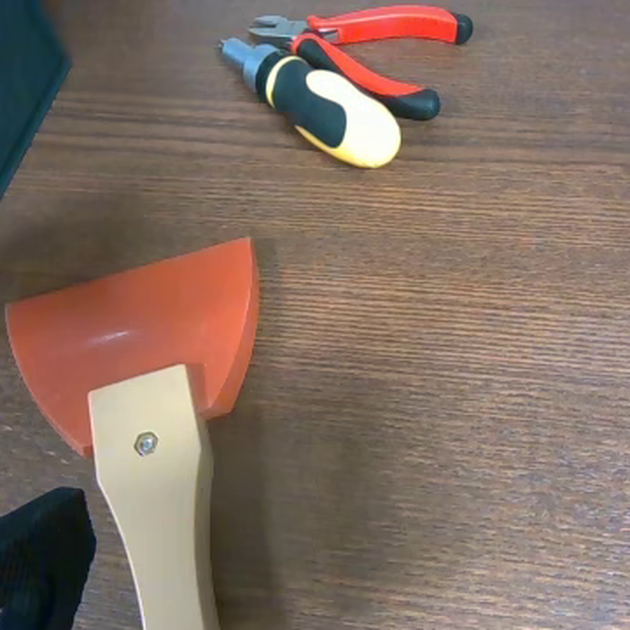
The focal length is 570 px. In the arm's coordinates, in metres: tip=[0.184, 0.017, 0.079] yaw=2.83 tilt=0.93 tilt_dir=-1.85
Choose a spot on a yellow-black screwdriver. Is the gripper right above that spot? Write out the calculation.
Yellow-black screwdriver: at (338, 116)
Where the gripper would land: (374, 567)
Gap right in the picture ≈ -0.013 m
Gap up in the picture ≈ 0.164 m
Picture right, in the arm's axes = (cos(yaw), sin(yaw)) = (cos(2.83), sin(2.83)) = (-0.952, 0.307)
Picture up, in the arm's axes = (-sin(yaw), cos(yaw)) = (-0.307, -0.952)
Move = gap right × picture right + gap up × picture up = -0.013 × (-0.952, 0.307) + 0.164 × (-0.307, -0.952) = (-0.038, -0.160) m
Goal = tip + move = (0.184, 0.017) + (-0.038, -0.160) = (0.146, -0.143) m
Length of the move = √((-0.038)² + (-0.160)²) = 0.164 m
Lined up (within 0.02 m)? 0.164 ≥ 0.02, so no
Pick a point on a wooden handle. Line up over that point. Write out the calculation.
Wooden handle: at (147, 427)
Where the gripper would land: (374, 567)
Gap right in the picture ≈ -0.071 m
Gap up in the picture ≈ 0.039 m
Picture right, in the arm's axes = (cos(yaw), sin(yaw)) = (cos(2.83), sin(2.83)) = (-0.952, 0.307)
Picture up, in the arm's axes = (-sin(yaw), cos(yaw)) = (-0.307, -0.952)
Move = gap right × picture right + gap up × picture up = -0.071 × (-0.952, 0.307) + 0.039 × (-0.307, -0.952) = (0.056, -0.059) m
Goal = tip + move = (0.184, 0.017) + (0.056, -0.059) = (0.240, -0.042) m
Length of the move = √(0.056² + (-0.059)²) = 0.081 m
Lined up to begin with (within 0.02 m)? 0.081 ≥ 0.02, so no
